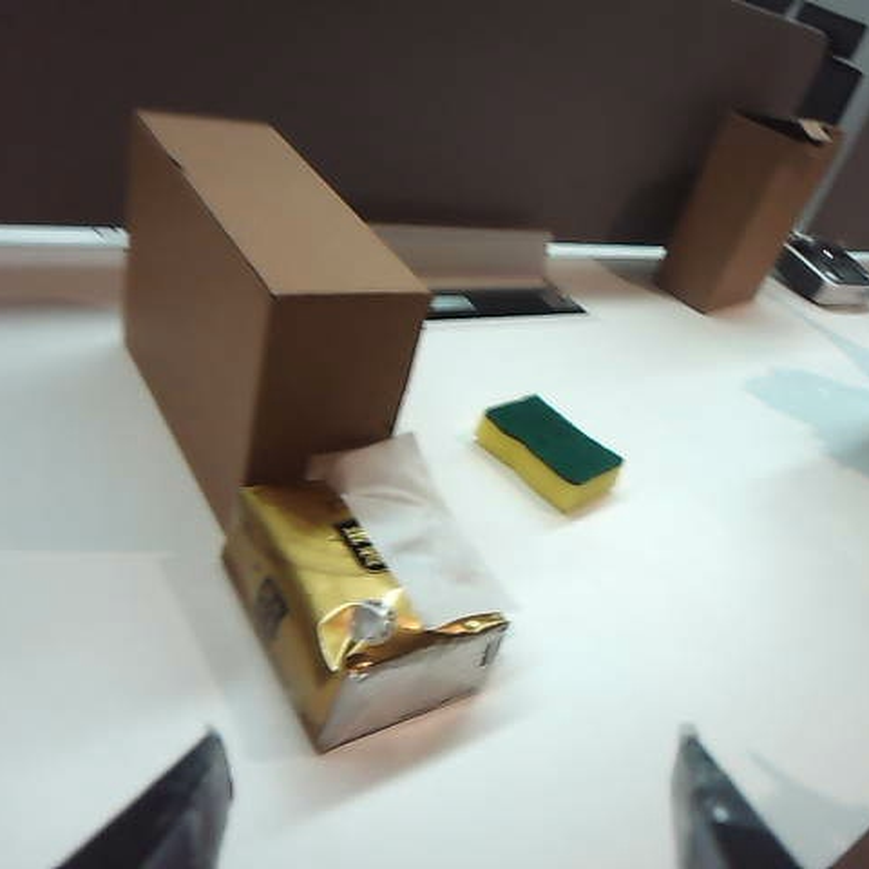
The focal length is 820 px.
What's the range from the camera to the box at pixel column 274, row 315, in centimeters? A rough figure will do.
40 centimeters
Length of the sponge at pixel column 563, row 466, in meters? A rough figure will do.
0.11 meters
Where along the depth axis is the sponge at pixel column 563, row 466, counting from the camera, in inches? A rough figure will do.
24 inches
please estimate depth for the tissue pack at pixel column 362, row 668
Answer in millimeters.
378 millimeters
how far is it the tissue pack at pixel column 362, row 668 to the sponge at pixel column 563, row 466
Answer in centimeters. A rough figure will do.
28 centimeters
